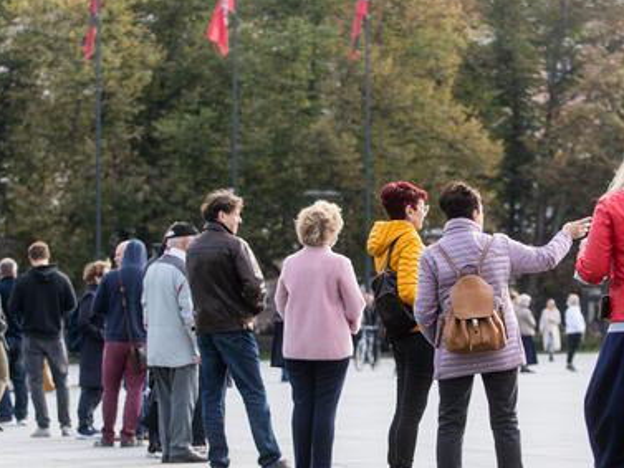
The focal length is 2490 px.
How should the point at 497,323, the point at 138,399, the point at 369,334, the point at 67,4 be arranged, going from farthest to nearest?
the point at 67,4, the point at 369,334, the point at 138,399, the point at 497,323

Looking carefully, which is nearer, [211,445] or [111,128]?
[211,445]

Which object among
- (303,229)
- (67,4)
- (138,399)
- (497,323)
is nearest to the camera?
(497,323)

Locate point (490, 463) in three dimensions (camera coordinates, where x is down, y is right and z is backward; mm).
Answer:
(1787, 1388, -19278)

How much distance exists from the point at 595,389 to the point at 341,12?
65.1 meters

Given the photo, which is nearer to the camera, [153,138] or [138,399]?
[138,399]

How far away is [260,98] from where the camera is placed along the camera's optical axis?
73.8 meters

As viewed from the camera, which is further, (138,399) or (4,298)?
(4,298)

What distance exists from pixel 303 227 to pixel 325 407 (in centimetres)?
122

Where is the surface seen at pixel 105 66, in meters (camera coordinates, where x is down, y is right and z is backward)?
(-4.76, -5.89, -71.03)

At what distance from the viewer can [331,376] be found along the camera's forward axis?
15.9m

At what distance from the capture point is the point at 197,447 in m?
21.0

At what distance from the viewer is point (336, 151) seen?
71.9 metres

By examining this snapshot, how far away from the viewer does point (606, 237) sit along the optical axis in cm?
1099

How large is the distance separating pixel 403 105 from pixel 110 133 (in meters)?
8.58

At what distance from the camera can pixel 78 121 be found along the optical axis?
2818 inches

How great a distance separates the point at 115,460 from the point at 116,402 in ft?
6.66

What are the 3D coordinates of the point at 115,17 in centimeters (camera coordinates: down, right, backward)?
(-628, -571, -7236)

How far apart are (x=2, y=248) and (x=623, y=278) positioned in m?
64.7

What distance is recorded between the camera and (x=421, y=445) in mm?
22348

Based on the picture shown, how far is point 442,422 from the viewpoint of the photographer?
45.4 ft

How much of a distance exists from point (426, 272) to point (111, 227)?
58.9m

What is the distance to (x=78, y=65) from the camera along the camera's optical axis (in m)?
71.1
